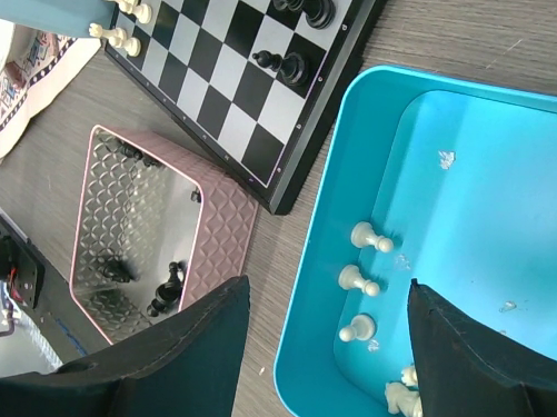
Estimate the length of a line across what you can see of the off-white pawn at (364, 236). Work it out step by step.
Physical span ≈ 2.3 cm
Edge pixels: (353, 228), (385, 252)
Span in the image = sqrt((385 - 353)^2 + (252 - 228)^2) = 40 px
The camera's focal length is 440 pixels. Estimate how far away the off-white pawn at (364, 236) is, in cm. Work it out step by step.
Depth = focal length * physical span / span in the image = 440 * 2.3 / 40 = 25.3 cm
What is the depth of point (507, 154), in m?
0.21
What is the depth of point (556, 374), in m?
0.07
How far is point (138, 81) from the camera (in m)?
0.39
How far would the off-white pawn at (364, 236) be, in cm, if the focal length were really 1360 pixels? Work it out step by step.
Depth = focal length * physical span / span in the image = 1360 * 2.3 / 40 = 78.2 cm
